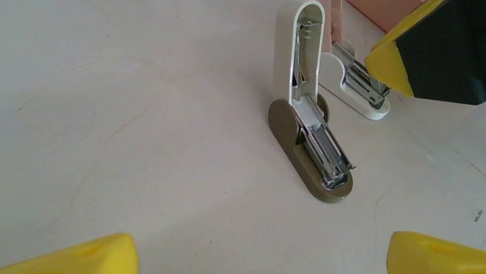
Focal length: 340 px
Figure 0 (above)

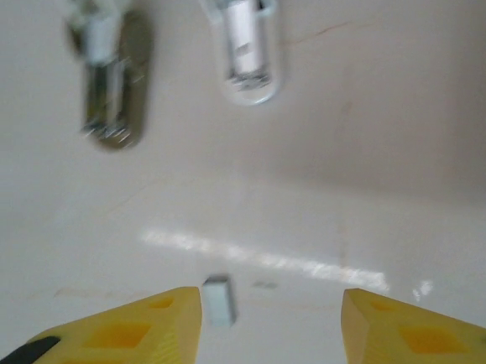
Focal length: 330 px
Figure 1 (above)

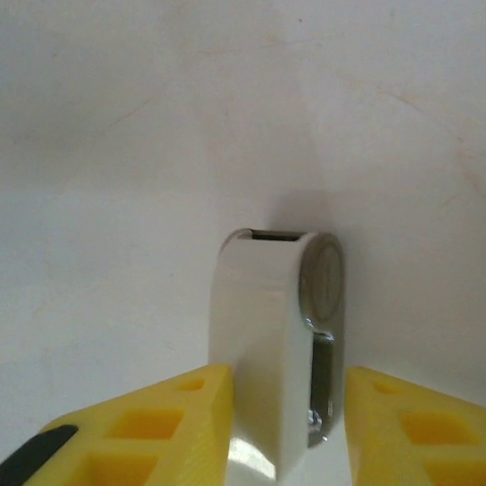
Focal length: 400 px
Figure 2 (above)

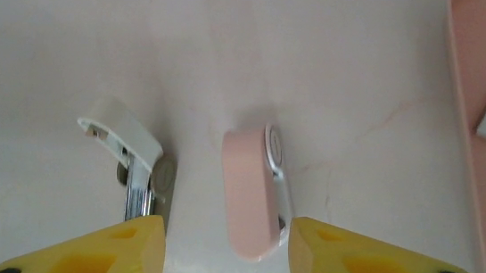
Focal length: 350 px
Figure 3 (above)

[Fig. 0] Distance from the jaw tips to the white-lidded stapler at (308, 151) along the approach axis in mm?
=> That'd be 97 mm.
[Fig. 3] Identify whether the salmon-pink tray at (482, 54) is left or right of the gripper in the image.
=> Confirmed: right.
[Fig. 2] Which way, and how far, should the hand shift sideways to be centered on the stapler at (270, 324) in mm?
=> Something like 4 mm to the left.
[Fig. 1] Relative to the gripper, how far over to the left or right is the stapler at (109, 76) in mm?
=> 73 mm to the left or so.
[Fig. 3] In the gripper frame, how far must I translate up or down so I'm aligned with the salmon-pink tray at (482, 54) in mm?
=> That's 22 mm up, gripper frame.
